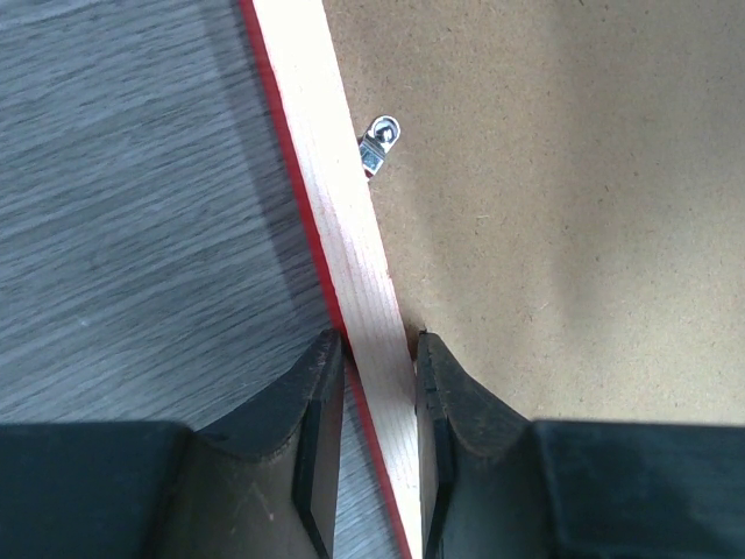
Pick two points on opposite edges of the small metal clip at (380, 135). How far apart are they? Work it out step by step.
Actual span ≈ 1.6 cm
Edges: (363, 166), (391, 117)
Span in pixels = sqrt((391 - 363)^2 + (166 - 117)^2) = 56 px
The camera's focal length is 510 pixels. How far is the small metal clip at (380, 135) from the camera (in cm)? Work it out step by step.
Depth = focal length * actual span / span in pixels = 510 * 1.6 / 56 = 14.6 cm
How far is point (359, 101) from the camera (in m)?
0.134
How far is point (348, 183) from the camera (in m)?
0.135
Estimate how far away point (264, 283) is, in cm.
13.9
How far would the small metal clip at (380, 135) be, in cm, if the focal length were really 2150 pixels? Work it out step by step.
Depth = focal length * actual span / span in pixels = 2150 * 1.6 / 56 = 61.4 cm
